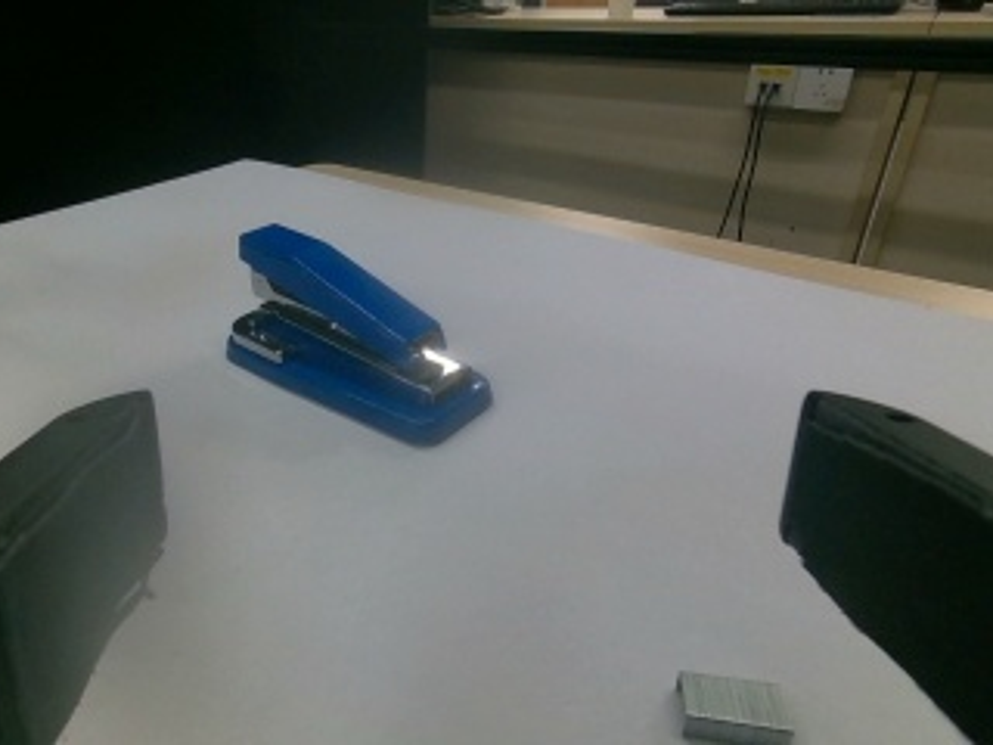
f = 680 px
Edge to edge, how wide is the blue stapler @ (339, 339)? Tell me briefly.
The blue stapler @ (339, 339) is approximately 5.7 cm in width.
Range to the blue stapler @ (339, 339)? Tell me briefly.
The depth of the blue stapler @ (339, 339) is 30.1 cm.
